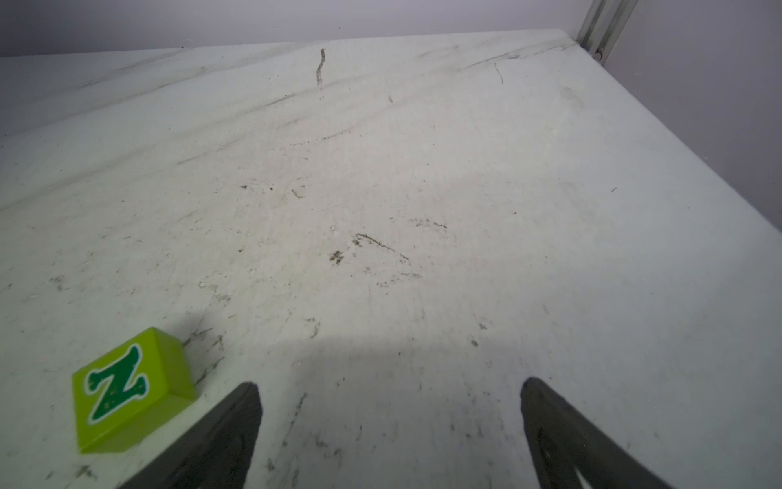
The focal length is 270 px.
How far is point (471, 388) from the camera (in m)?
0.12
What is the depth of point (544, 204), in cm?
17.3
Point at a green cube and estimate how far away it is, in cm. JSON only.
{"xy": [134, 388], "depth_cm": 9.9}
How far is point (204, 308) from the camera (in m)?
0.14
